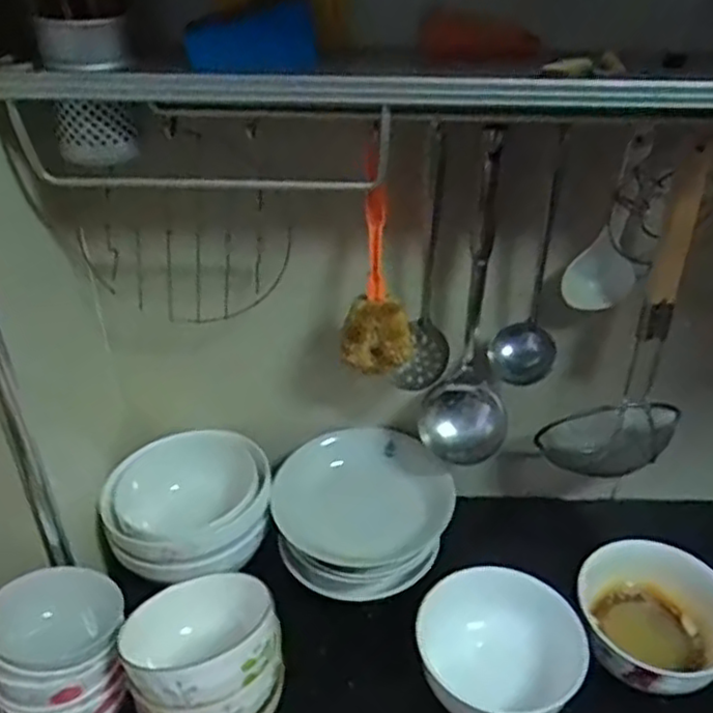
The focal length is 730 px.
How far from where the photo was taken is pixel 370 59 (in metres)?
0.602

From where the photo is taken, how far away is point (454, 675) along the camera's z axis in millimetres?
728

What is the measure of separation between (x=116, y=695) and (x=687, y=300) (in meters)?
0.726

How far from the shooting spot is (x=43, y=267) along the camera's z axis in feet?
2.488

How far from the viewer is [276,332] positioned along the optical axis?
805mm

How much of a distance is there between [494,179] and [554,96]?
6.65 inches

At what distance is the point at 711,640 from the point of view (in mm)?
745

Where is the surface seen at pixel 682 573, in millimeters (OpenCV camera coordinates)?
(338, 225, 761)

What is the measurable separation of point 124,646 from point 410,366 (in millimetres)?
374

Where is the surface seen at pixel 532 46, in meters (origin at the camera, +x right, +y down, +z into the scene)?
(0.144, -0.255, 0.602)

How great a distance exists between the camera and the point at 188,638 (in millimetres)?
647

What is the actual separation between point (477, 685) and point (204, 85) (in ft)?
1.959

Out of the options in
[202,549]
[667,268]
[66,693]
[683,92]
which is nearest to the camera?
[683,92]

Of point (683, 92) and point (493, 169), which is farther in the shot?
point (493, 169)

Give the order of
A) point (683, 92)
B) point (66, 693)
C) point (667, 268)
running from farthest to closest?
point (667, 268) → point (66, 693) → point (683, 92)

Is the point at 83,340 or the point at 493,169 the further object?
the point at 83,340

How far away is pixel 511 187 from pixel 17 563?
669mm

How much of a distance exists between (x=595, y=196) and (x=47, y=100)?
467 mm

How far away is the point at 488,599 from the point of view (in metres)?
0.730

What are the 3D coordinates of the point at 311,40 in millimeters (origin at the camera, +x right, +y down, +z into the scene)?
(-34, -238, 552)

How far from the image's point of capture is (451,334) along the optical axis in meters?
0.758

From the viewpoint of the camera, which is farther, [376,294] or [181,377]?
[181,377]

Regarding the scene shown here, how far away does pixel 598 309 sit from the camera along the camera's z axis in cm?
74.3
